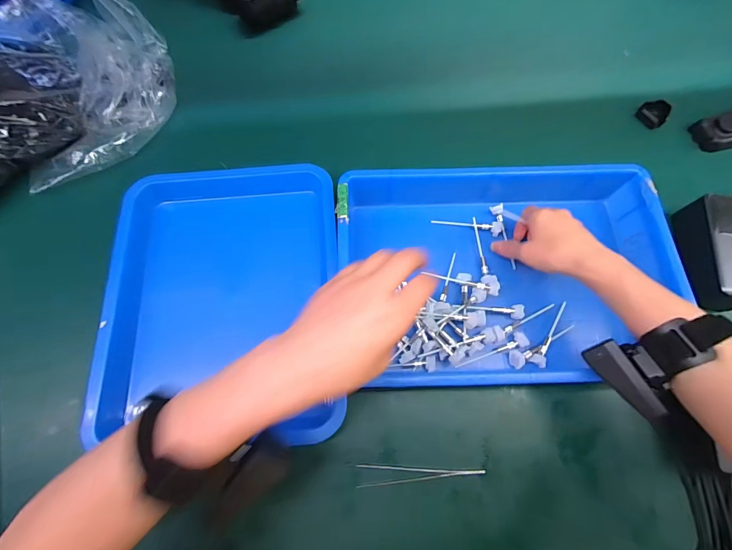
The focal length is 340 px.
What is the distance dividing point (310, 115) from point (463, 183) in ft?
1.118

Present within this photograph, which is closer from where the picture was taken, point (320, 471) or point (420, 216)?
point (320, 471)

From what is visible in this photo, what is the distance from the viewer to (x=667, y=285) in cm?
36.8

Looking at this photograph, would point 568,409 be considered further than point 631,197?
No

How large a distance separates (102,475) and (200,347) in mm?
264

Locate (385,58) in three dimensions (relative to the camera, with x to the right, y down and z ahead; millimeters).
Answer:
(36, -396, 626)

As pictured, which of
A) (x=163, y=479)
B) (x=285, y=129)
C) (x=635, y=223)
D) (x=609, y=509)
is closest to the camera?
(x=163, y=479)

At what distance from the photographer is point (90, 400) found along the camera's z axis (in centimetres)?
32.7

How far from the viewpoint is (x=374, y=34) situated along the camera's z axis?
60.7cm

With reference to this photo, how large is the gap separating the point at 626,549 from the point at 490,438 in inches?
6.17

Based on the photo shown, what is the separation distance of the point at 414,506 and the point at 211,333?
32.9cm

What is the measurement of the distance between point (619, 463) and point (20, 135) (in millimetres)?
774

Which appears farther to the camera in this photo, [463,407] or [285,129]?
[285,129]

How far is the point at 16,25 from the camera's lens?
478 mm

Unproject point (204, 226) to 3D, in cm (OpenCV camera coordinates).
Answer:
(-23.1, -6.9, 48.6)

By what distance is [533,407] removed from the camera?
369mm

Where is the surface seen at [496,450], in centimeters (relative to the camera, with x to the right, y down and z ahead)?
(13.6, 18.3, 35.5)

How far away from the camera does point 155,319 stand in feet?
1.334

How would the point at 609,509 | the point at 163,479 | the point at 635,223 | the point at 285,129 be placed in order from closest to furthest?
the point at 163,479 < the point at 609,509 < the point at 635,223 < the point at 285,129

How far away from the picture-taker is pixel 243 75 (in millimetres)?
536

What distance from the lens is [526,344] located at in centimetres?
37.8

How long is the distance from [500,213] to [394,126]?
13.75 inches

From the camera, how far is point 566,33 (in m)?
0.578
